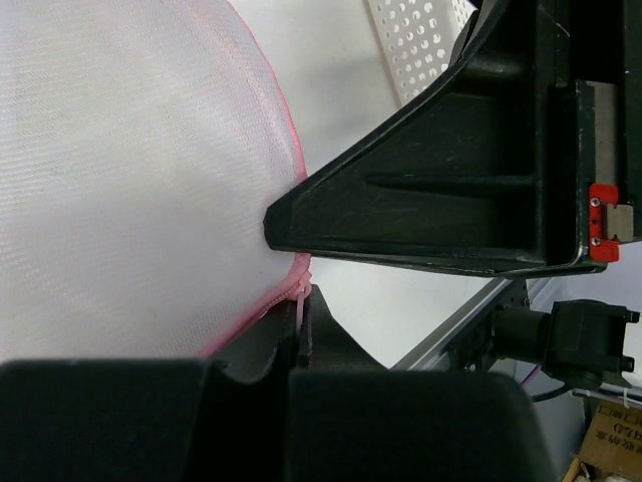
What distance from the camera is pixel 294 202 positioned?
0.12 m

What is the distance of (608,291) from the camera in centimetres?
65.8

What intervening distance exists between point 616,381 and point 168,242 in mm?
442

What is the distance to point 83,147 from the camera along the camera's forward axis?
109mm

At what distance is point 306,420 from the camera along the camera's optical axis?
31 mm

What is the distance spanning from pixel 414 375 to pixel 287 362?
49mm

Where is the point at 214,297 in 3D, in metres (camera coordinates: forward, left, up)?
(0.114, 0.030, -0.016)

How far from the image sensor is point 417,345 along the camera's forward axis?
40.8 cm

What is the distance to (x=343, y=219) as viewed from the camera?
0.400ft

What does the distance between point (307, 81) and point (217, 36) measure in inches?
7.93

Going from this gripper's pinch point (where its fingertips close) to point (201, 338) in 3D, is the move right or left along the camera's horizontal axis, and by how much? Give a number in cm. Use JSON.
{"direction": "left", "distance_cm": 2.8}

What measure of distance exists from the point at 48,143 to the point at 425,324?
38.0 cm

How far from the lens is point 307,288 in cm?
12.7

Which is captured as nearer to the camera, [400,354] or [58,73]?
[58,73]

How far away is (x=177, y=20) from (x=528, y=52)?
10.5cm

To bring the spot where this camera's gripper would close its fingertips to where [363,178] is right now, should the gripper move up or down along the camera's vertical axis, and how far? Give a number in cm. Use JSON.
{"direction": "up", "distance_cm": 3.8}

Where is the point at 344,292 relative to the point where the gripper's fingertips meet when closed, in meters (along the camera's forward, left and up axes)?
(0.188, -0.027, -0.024)

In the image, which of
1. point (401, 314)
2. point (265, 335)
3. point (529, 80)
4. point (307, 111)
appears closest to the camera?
point (265, 335)

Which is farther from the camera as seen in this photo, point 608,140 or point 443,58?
point 443,58

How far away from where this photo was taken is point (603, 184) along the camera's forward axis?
0.10 m

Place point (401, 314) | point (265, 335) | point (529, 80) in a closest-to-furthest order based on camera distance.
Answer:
point (265, 335), point (529, 80), point (401, 314)

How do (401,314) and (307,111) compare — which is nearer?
(307,111)

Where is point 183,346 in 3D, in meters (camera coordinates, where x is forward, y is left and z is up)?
(0.111, 0.039, -0.029)

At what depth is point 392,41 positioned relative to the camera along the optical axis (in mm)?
344

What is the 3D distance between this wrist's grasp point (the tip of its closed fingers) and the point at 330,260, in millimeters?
177

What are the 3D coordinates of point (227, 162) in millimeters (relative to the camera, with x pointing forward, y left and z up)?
(117, 27, 24)
